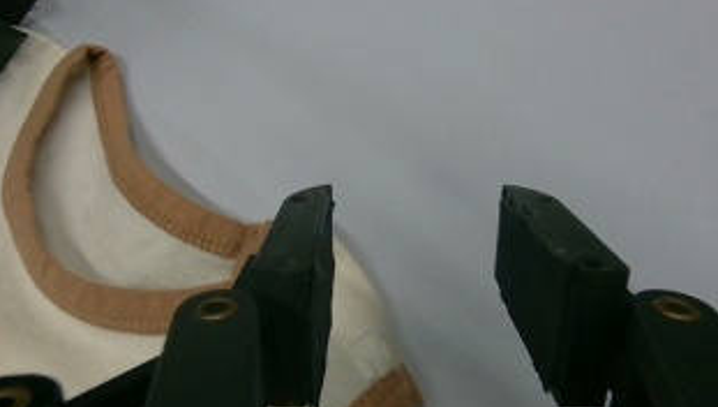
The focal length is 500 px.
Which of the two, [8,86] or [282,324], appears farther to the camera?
[8,86]

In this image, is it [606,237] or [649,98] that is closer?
[606,237]

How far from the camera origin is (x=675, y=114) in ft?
0.548

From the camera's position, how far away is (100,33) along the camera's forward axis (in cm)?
19.6

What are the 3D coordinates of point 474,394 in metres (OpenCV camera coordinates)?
(0.031, 0.051, 0.134)

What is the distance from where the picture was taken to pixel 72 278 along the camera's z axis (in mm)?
146

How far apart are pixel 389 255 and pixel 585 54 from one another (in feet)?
0.347

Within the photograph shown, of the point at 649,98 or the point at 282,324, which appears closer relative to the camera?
the point at 282,324

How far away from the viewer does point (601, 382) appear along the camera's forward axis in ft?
0.242

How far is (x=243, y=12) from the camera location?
19.7cm

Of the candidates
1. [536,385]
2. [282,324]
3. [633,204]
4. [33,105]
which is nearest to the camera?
[282,324]

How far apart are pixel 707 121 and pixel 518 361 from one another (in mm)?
107

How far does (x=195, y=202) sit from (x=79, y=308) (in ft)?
0.145

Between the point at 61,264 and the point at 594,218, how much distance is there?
0.161 metres

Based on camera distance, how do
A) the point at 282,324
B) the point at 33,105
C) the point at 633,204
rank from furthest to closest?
the point at 33,105, the point at 633,204, the point at 282,324

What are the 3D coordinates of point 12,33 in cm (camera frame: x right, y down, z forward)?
(-12.6, -6.2, 18.5)

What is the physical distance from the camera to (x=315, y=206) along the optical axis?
95mm

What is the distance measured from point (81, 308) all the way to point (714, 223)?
19.0 cm

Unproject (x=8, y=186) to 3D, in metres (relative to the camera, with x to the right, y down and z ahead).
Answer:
(-0.112, -0.006, 0.163)

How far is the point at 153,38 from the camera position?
0.635 feet

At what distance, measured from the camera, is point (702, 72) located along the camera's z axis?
174mm

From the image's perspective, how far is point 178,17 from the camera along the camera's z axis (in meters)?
0.198

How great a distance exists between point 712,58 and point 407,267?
137 millimetres
